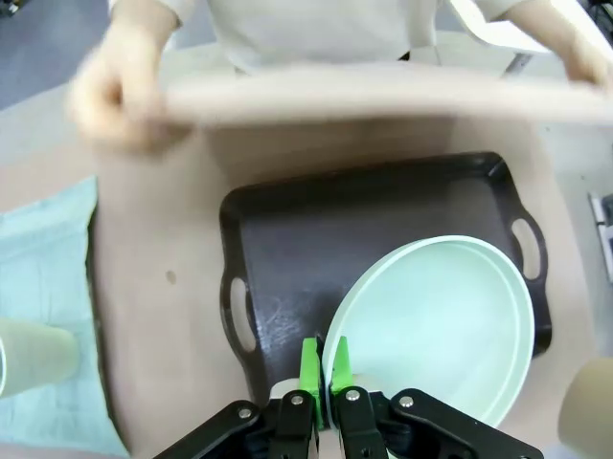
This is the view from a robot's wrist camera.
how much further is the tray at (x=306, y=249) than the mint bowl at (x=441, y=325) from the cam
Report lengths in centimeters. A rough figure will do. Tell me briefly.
Something like 23 cm.
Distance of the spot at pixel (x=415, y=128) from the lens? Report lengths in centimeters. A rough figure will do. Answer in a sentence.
The camera is 49 cm from the spot at pixel (x=415, y=128).
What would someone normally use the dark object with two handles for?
It is a tray, normally used for carrying or serving food and dishes.
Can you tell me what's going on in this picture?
A gripper with green tips holds a pale mint bowl over a dark tray on a table, while a person across from it holds a long, pale, blurry object in both hands.
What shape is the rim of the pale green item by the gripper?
Its rim is round.
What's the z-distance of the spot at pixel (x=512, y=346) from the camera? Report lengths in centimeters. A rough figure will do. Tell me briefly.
Estimated at 16 cm.
